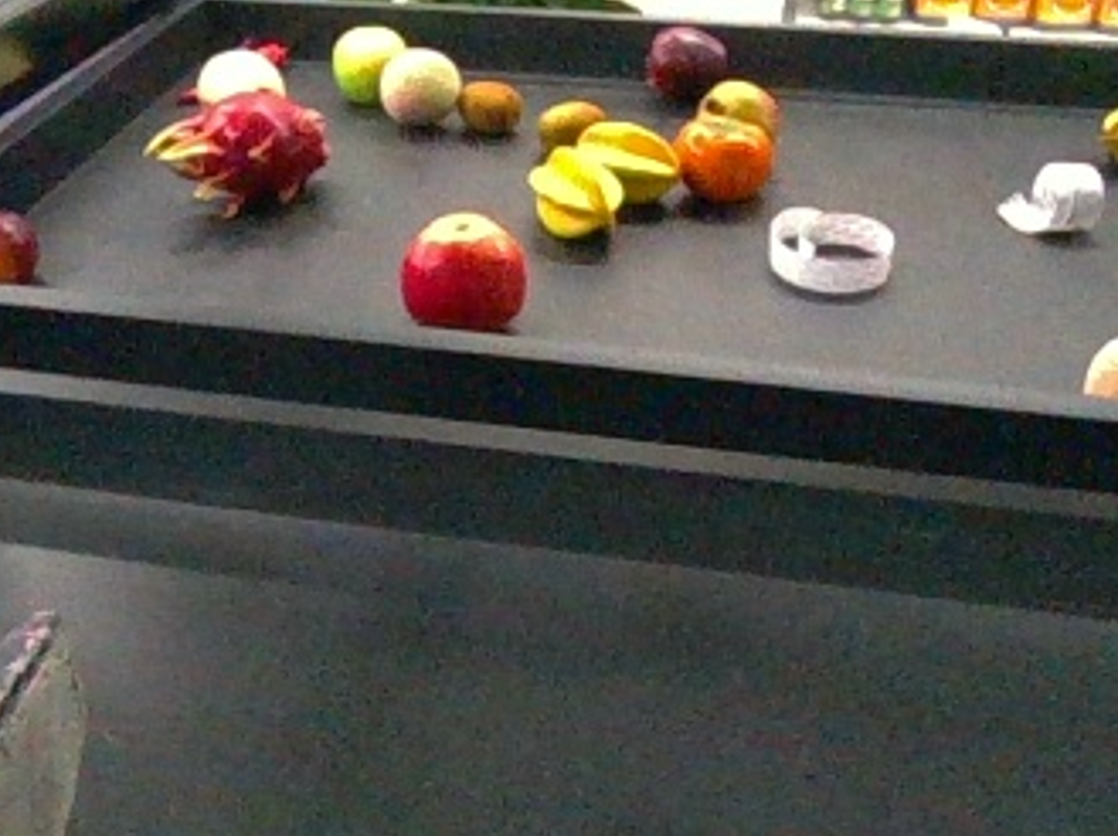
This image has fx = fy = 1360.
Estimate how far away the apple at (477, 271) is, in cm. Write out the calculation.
True span ≈ 9.7 cm
Edge pixels: (399, 271), (528, 271)
Span in pixels = 528 − 399 = 129 px
Depth = focal length × true span / span in pixels = 1360 × 9.7 / 129 = 102.3 cm
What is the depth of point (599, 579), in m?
0.782
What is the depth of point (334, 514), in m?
0.815
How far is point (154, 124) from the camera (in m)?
1.403
